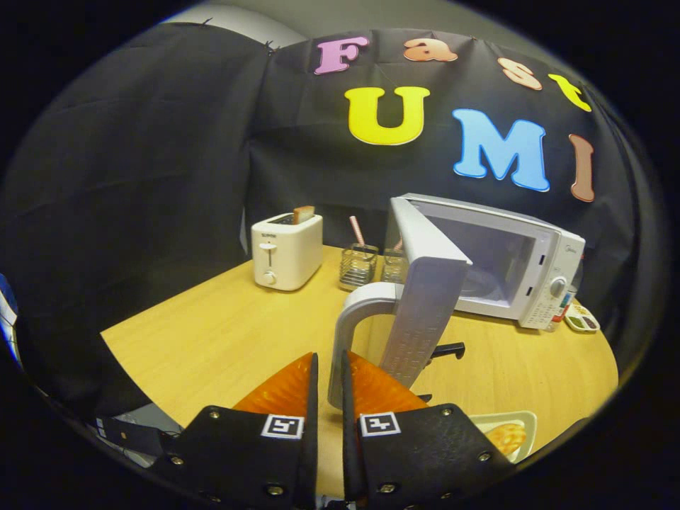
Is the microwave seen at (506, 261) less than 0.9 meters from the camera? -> yes
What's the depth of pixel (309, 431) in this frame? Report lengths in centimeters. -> 6 centimeters
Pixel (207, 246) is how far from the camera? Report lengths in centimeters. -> 79 centimeters
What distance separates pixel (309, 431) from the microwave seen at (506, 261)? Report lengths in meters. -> 0.57 meters
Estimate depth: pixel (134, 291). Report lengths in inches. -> 21 inches
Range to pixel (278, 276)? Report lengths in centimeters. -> 49 centimeters
